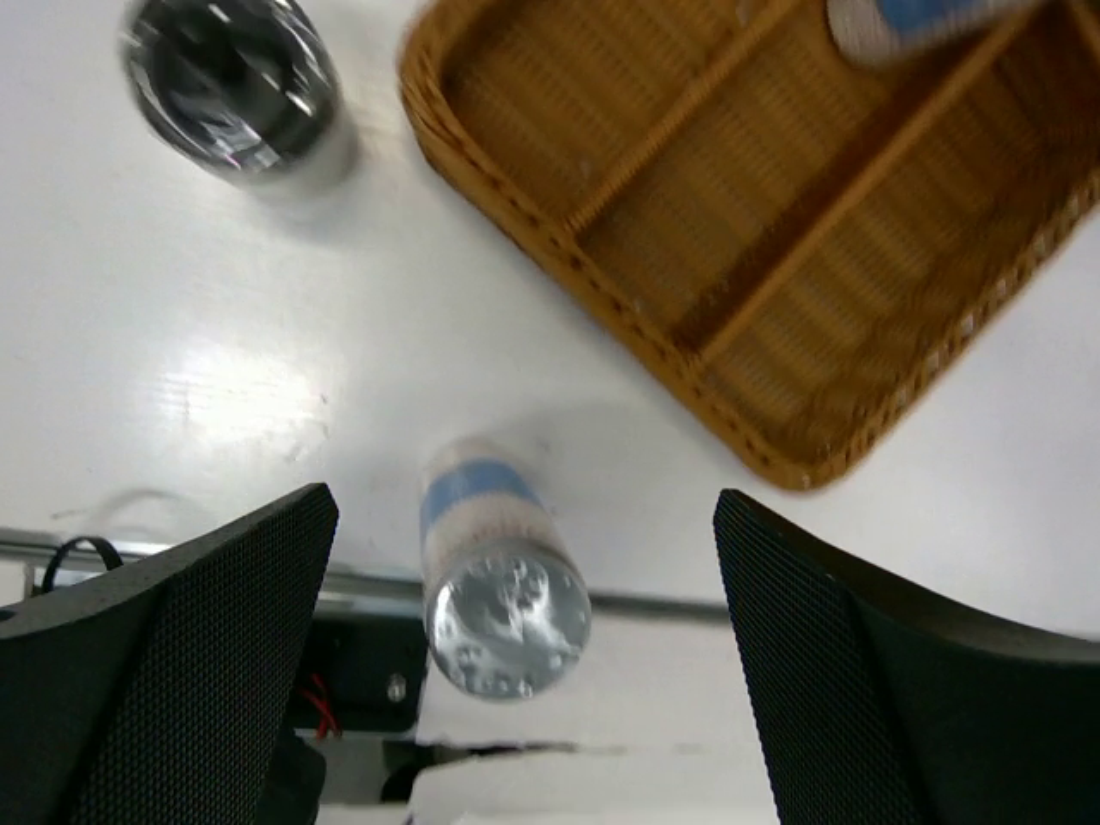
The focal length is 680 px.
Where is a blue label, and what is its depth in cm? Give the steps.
Pixel: (483, 476)
Edge pixels: (422, 505), (521, 478)
Size in pixels = √((521 - 422)² + (505 - 478)²) = 103 px
Real size ≈ 4.7 cm
Depth = focal length × real size / size in pixels = 680 × 4.7 / 103 = 31.0 cm
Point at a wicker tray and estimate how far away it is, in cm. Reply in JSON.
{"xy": [796, 224], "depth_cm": 33.9}
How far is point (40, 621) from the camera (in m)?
0.074
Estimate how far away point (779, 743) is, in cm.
10.7
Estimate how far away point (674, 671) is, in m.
0.418
